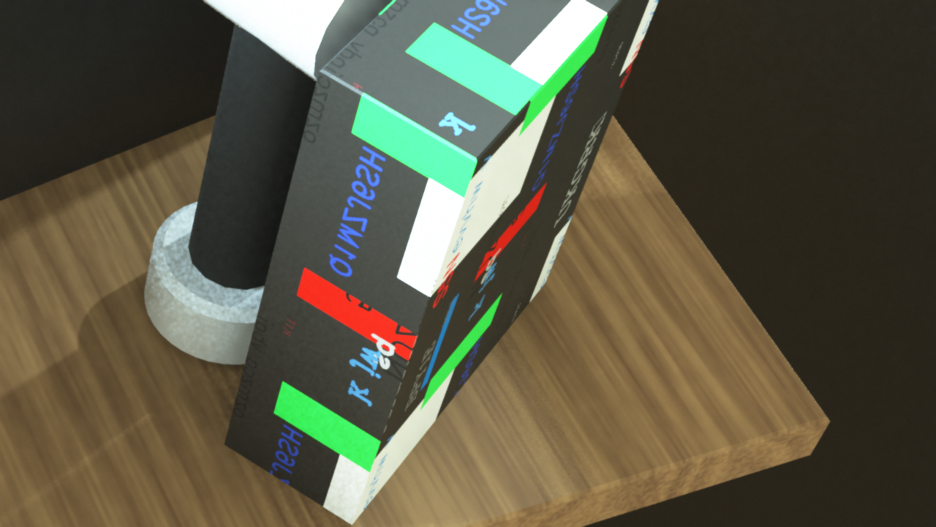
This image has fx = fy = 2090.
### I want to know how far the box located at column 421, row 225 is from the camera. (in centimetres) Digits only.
71.3

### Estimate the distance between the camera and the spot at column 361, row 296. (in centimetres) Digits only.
74.9

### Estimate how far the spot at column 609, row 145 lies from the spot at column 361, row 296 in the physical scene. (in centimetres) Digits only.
29.9

